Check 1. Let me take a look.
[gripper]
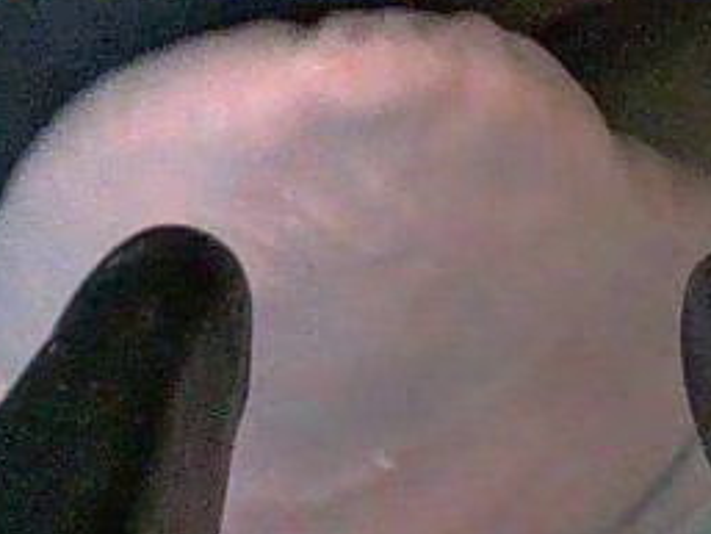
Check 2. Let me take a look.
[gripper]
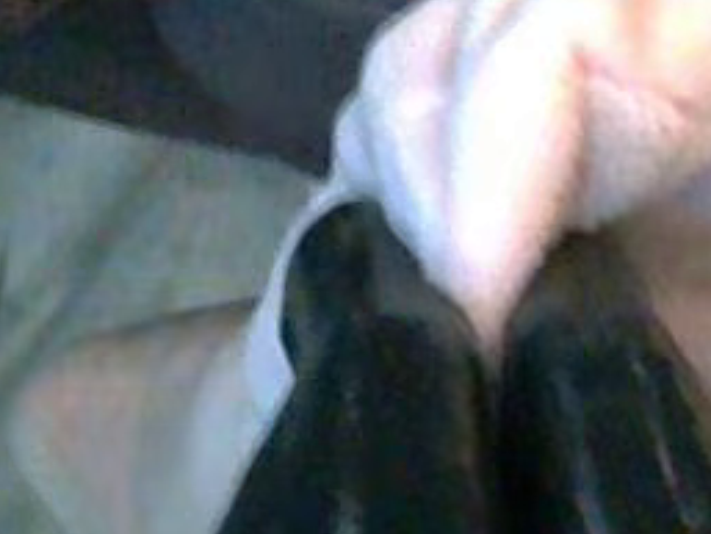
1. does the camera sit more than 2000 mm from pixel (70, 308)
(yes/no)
No
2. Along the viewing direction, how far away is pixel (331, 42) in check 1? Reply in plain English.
It's roughly 192 mm from the lens.
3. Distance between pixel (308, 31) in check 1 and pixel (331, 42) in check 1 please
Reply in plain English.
Around 6 mm, point to point.
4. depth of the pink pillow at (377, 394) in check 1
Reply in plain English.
Close to 246 mm.
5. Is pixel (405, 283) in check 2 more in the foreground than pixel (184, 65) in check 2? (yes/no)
Yes
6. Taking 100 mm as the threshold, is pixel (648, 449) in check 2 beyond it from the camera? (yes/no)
No
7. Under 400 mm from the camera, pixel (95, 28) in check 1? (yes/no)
Yes
